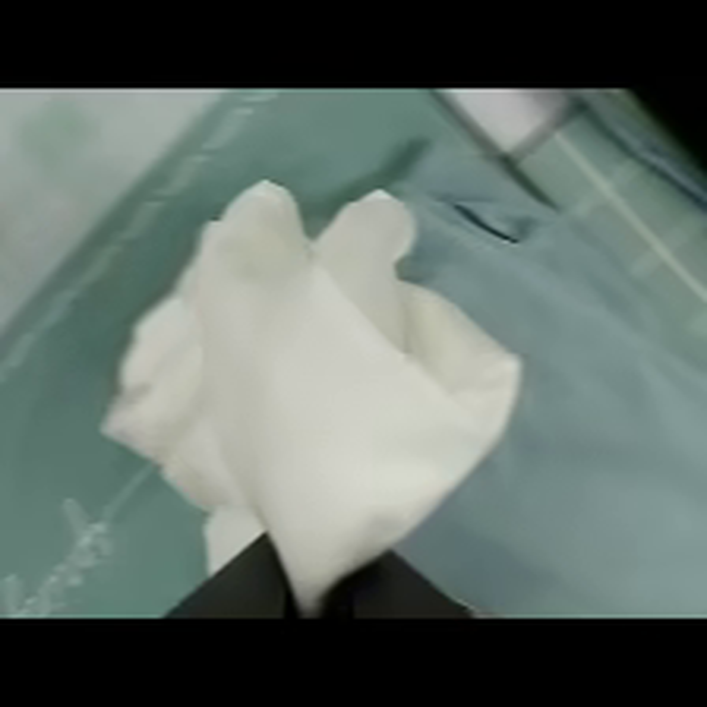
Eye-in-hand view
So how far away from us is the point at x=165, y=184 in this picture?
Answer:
Around 456 mm
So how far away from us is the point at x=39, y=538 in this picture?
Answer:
Around 493 mm
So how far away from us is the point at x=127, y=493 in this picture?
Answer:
Around 479 mm
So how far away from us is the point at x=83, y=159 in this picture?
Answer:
Around 448 mm
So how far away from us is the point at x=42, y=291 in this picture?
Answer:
Around 470 mm
